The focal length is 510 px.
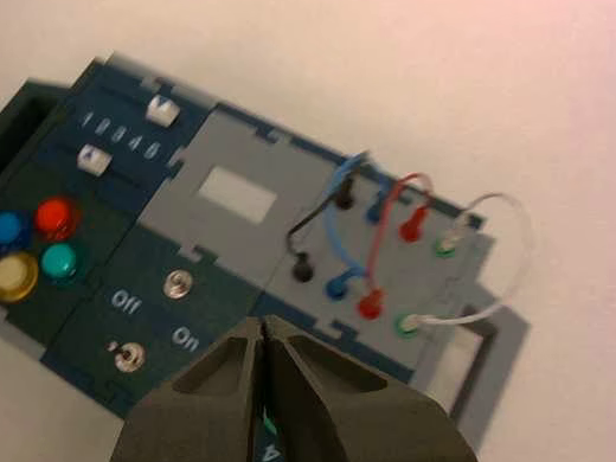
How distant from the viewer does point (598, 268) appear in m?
0.421

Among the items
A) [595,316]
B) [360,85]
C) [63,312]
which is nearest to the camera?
[63,312]

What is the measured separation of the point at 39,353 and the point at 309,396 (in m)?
0.264

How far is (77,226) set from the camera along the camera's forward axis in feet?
1.052

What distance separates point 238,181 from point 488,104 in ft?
0.846

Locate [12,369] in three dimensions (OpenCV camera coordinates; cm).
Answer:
(-23.3, 10.9, 36.6)

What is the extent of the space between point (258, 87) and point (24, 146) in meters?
0.219

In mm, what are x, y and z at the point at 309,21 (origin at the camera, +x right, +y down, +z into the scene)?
(0, -207, 508)

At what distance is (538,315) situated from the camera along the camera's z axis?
404 mm

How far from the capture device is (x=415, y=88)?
0.480 m

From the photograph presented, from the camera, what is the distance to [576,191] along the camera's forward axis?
44.6 cm

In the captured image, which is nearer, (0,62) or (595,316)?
(595,316)

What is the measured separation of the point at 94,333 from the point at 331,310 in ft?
0.480

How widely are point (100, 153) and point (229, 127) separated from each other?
0.092 metres

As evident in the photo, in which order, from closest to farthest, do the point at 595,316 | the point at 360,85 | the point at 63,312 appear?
the point at 63,312, the point at 595,316, the point at 360,85

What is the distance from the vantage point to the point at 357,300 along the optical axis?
1.025 ft

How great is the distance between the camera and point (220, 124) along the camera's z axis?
1.167 feet

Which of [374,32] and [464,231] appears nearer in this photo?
[464,231]

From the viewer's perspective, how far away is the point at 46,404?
358 millimetres

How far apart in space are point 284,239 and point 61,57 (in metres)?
0.336

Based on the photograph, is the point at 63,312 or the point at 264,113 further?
the point at 264,113

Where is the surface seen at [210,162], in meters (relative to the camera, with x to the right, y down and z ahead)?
(-0.068, -0.047, 0.344)

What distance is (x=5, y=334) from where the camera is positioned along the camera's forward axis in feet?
0.958
